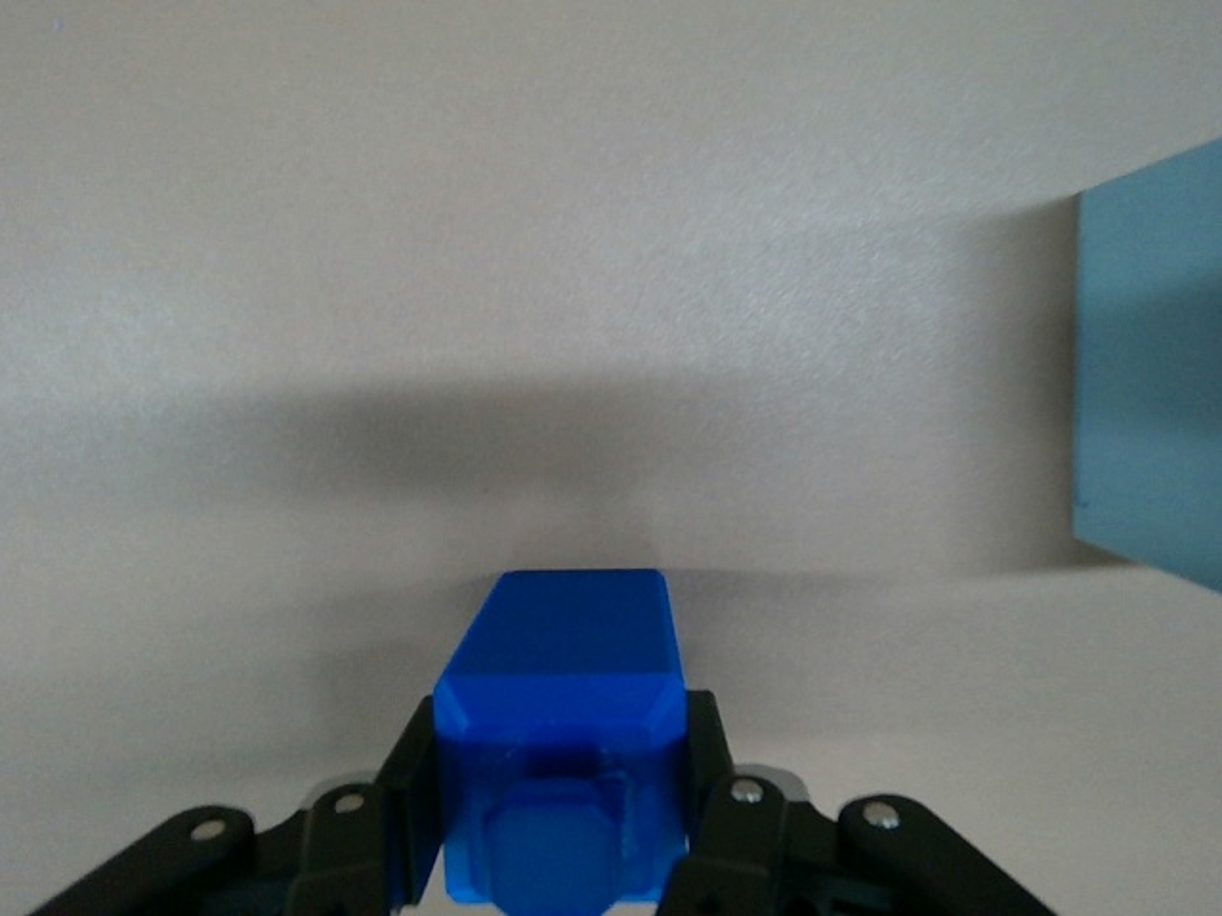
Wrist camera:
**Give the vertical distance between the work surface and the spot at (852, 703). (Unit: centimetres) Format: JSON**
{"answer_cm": 0.0}

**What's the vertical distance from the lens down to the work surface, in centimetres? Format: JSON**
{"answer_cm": 19.4}

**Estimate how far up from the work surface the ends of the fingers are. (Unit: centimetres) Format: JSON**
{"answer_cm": 4.7}

